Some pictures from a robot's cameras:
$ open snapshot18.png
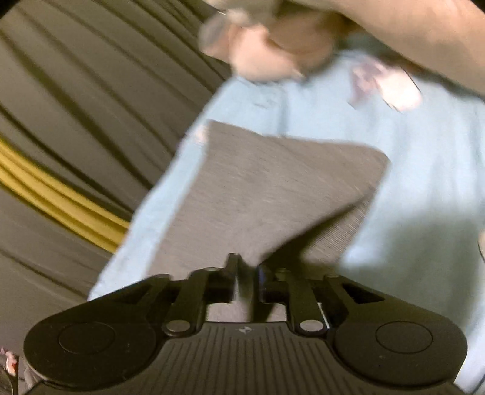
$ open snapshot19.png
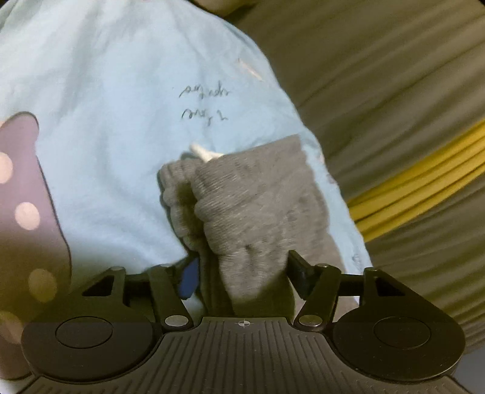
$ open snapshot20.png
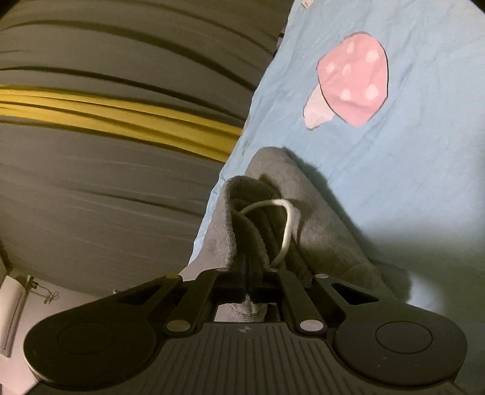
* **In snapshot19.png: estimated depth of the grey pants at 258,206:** 13.1 cm
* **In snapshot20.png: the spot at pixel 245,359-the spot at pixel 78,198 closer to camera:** the spot at pixel 245,359
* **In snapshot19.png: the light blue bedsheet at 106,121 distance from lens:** 12.8 cm
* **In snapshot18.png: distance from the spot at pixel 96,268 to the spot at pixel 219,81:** 129.3 cm
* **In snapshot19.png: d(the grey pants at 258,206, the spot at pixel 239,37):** 43.9 cm
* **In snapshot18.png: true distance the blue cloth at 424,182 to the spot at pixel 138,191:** 124.4 cm
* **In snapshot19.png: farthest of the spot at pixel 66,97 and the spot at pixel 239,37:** the spot at pixel 239,37
